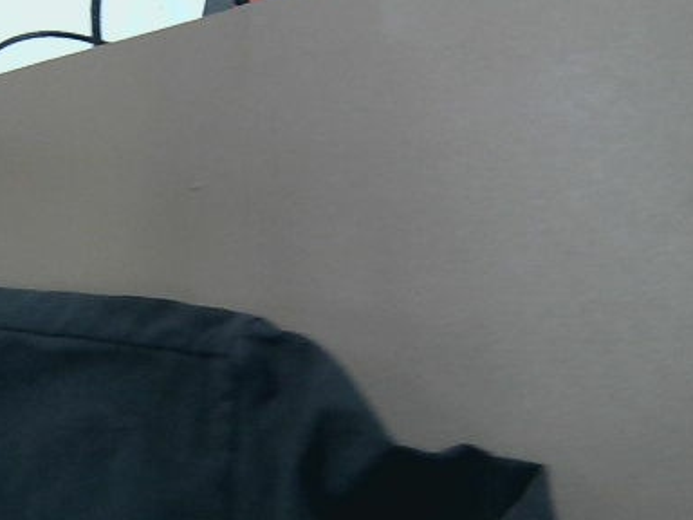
Q: Which is farther out, the spot at column 453, row 219 or the spot at column 269, row 11?
A: spot at column 269, row 11
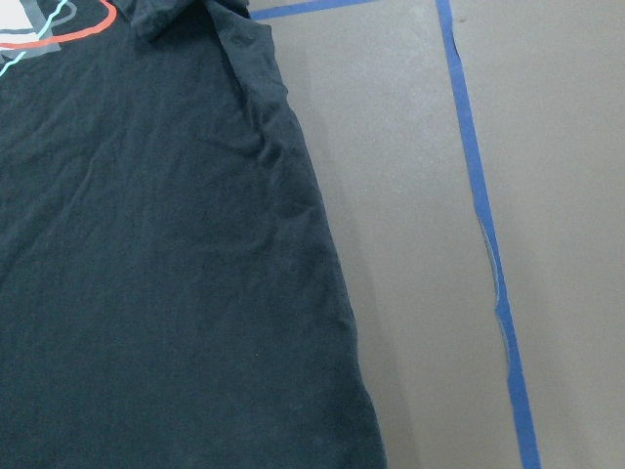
Q: Which is farther out, the spot at column 317, row 85 or the spot at column 230, row 349?
A: spot at column 317, row 85
